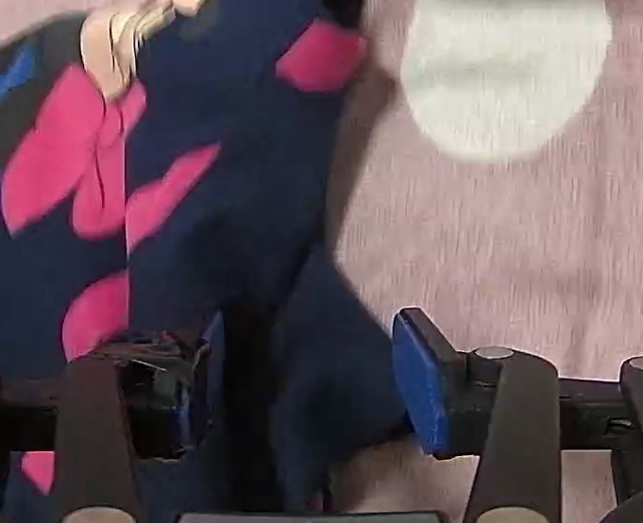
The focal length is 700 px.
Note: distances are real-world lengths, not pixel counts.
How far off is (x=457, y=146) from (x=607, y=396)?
0.354 feet

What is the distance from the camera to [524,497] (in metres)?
0.066

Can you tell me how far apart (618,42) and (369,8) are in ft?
0.256

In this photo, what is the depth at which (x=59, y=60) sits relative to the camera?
0.255 meters

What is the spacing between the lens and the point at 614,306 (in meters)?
0.153

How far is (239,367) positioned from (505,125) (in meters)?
0.098

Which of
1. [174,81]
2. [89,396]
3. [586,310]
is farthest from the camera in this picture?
[174,81]

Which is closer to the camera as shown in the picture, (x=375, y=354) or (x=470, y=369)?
(x=470, y=369)

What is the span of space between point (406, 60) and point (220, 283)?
0.083 m

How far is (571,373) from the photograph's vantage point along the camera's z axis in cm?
15.7

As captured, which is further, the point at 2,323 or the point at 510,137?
the point at 2,323

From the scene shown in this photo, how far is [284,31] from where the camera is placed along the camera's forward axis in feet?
0.624

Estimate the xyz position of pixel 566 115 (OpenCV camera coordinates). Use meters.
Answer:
(0.063, -0.036, 0.167)

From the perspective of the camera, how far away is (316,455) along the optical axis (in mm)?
179

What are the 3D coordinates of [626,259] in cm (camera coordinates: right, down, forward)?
(7.1, 0.1, 15.4)

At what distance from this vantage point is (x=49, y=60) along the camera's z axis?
25.8 centimetres

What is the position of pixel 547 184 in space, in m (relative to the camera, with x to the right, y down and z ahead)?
(0.056, -0.018, 0.168)

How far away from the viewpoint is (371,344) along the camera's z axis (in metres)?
0.183

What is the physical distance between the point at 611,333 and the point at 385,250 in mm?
66

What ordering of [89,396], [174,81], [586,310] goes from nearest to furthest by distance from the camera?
[89,396] → [586,310] → [174,81]

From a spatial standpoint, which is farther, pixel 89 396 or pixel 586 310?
pixel 586 310

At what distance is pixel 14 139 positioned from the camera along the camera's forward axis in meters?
0.263

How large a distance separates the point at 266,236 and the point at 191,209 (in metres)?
0.023
